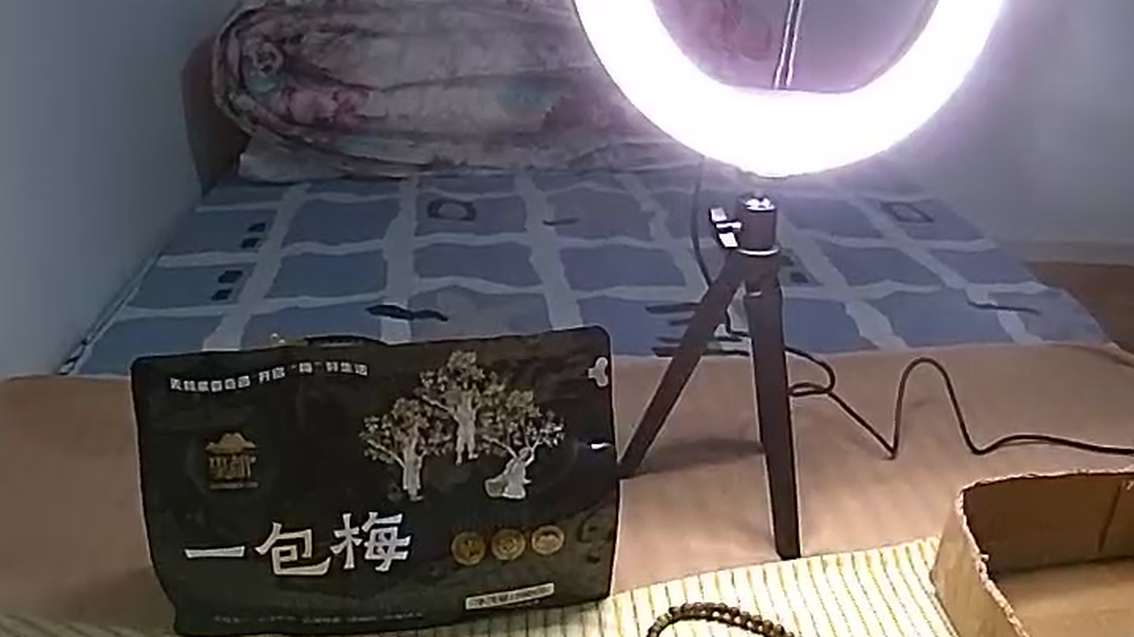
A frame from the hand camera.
Q: Any idea how wide the black snack bag at (342, 484) is (millimeters)? Return JSON.
A: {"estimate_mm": 149}
Q: Find the distance between the cardboard box at (1115, 620) and the black snack bag at (342, 484). In millimeters, please. Return JSON.
A: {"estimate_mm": 430}
Q: What's the span of the black snack bag at (342, 484) along its longest direction (millimeters)? Return JSON.
A: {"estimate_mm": 234}
Q: Checking: how far is the cardboard box at (1115, 620) from my camera right now (millimeters)? Return JSON.
A: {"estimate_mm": 449}
